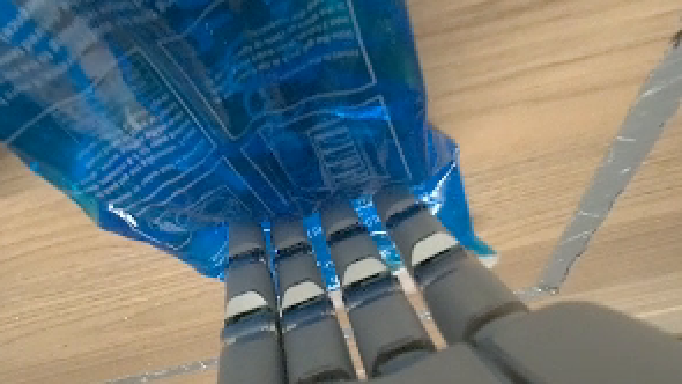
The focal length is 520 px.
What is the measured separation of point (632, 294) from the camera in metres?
0.37

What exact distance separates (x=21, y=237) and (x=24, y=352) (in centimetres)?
11.9

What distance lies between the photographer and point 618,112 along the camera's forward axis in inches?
7.82

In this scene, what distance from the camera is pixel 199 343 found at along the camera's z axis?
298mm

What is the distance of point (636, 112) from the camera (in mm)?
201

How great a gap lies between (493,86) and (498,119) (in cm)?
1.7

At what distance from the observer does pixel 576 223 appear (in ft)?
0.86

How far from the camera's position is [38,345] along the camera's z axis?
258 mm

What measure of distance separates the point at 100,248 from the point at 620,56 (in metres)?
0.19

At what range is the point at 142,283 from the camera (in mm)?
226

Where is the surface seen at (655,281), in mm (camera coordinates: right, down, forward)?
(195, 54, 352)

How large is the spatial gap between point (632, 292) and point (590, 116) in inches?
8.40

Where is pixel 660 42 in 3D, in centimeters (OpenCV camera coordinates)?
(9.3, -4.0, 17.5)

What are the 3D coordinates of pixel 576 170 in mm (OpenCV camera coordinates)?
(92, -7, 224)

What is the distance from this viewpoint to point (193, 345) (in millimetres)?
299

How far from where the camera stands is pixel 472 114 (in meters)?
0.18
